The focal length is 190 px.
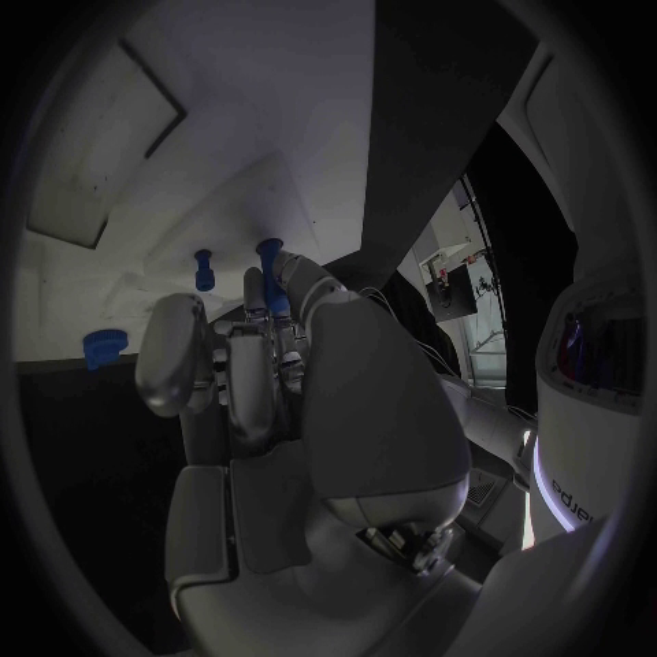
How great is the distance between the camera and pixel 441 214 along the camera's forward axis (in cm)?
123.6

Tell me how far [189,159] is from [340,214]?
0.116m

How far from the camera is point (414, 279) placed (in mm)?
1516

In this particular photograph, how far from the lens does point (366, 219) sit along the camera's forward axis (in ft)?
0.542

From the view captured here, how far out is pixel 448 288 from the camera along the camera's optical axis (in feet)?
4.803

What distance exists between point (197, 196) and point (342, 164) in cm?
8.2

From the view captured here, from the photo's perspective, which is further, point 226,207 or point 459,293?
point 459,293

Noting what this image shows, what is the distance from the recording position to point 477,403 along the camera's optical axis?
14.19 inches

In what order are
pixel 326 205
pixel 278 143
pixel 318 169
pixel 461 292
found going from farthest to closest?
pixel 461 292 > pixel 326 205 > pixel 318 169 > pixel 278 143

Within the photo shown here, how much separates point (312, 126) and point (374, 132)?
36 mm

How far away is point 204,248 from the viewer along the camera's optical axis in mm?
106

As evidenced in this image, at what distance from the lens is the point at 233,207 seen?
0.087 meters

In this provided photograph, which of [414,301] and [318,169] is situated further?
[414,301]

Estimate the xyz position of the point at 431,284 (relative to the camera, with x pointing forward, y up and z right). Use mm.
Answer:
(1659, 356, 1090)

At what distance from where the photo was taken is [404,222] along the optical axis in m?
0.197

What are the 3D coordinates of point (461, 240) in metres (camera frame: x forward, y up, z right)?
(1.279, 0.617, 1.209)

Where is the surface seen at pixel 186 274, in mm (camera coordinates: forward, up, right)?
(123, 35, -112)

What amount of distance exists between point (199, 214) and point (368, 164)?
105 millimetres

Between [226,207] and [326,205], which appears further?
[326,205]

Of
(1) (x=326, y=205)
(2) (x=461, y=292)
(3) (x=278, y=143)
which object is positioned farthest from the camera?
(2) (x=461, y=292)

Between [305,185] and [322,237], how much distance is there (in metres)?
0.070

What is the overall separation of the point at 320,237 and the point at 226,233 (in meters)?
0.091

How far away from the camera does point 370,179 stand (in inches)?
4.47
